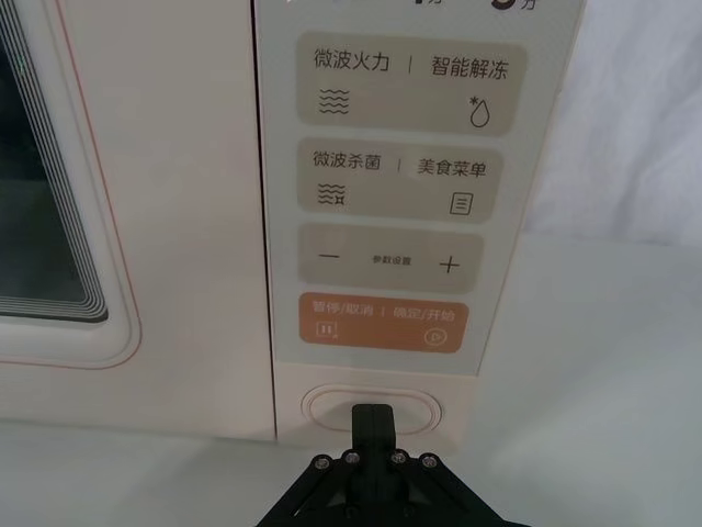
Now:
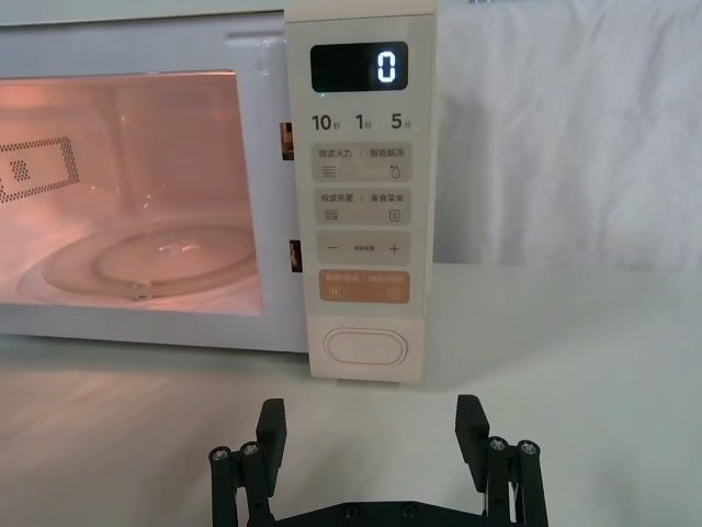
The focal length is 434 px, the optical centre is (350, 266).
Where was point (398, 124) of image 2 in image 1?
[508, 1]
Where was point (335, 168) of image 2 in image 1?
[348, 95]
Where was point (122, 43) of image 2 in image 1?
out of view
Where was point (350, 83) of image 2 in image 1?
out of view
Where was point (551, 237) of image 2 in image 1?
[569, 198]
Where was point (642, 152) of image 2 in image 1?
out of view
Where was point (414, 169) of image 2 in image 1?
[520, 110]
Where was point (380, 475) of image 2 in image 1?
out of view
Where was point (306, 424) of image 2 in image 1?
out of view
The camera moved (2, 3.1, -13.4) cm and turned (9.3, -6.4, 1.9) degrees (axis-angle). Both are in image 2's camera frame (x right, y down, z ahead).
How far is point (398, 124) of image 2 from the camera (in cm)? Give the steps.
Same point in image 1: (508, 1)
Lens distortion: small
With the camera's turn undone = (508, 1) rotated by (-9.3, 6.4, -1.9) degrees = (542, 75)
Disparity in x = 542 - 398 = 144 px
Pixels from centre = 542 - 350 = 192 px
Depth = (focal length × move right - pixels from centre × move ahead) / disparity = (434 × 2 - 192 × (-13.4)) / 144 = (868 - (-2572.8)) / 144 = 3440.8 / 144 = 23.9 cm
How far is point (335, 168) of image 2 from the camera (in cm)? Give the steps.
Same point in image 1: (348, 95)
Lens distortion: small
With the camera's turn undone = (348, 95) rotated by (-9.3, 6.4, -1.9) degrees = (391, 171)
Disparity in x = 391 - 335 = 56 px
Pixels from centre = 391 - 350 = 41 px
Depth = (focal length × move right - pixels from centre × move ahead) / disparity = (434 × 2 - 41 × (-13.4)) / 56 = (868 - (-549.4)) / 56 = 1417.4 / 56 = 25.3 cm
